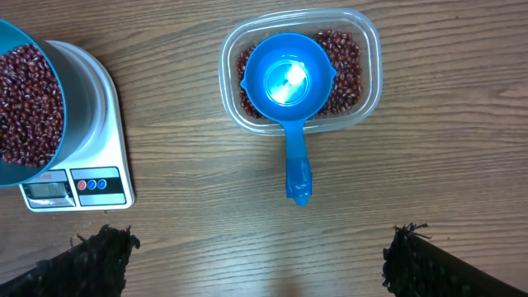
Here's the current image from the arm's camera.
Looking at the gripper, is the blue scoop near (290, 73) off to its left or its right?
Relative to the gripper, the blue scoop near (290, 73) is on the right.
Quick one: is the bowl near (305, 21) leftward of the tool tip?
No.
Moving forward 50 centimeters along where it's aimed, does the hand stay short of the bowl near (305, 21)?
No.
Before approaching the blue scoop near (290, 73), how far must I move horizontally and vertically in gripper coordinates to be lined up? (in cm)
To center the blue scoop near (290, 73) on the tool axis, the gripper moves 3.1 centimeters right and 2.3 centimeters up.
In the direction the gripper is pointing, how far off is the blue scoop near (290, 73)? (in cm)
Along where the gripper points, the separation between its tips and the blue scoop near (290, 73) is 23.5 centimeters.
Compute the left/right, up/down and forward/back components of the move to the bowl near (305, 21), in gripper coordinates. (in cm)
Using the gripper's own axes, the move from the fingertips to the bowl near (305, 21) is 4.2 centimeters right, 7.5 centimeters up and 21.7 centimeters forward.
